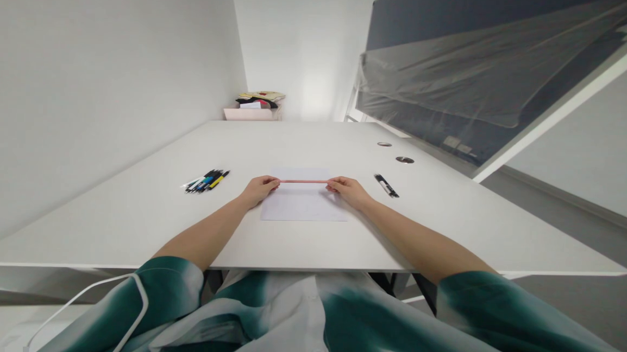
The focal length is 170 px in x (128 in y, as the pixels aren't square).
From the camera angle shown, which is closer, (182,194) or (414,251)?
(414,251)

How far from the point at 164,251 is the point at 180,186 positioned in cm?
31.9

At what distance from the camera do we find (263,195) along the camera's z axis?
42.0cm

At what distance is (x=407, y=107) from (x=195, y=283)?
138.0cm

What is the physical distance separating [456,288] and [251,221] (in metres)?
0.366

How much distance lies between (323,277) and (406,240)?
7.62 inches

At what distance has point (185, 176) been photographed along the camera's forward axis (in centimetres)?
51.1

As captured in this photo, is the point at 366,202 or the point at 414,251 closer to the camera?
the point at 414,251

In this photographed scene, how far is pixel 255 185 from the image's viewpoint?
0.416 metres

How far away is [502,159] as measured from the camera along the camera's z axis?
66.1cm

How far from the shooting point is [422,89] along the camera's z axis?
94.9 centimetres

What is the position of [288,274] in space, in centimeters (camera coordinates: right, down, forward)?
(-5.4, 27.8, 34.4)

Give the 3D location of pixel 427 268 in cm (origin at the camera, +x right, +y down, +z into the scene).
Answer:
(18.7, 20.6, 30.8)

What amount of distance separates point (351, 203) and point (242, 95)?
2.051 metres

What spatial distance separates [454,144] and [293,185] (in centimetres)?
82.4

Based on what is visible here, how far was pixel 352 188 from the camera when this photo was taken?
17.61 inches

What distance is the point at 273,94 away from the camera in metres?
1.974

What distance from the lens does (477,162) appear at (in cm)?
77.8

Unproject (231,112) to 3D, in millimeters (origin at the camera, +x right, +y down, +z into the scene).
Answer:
(-711, -736, 1394)

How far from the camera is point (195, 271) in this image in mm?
234
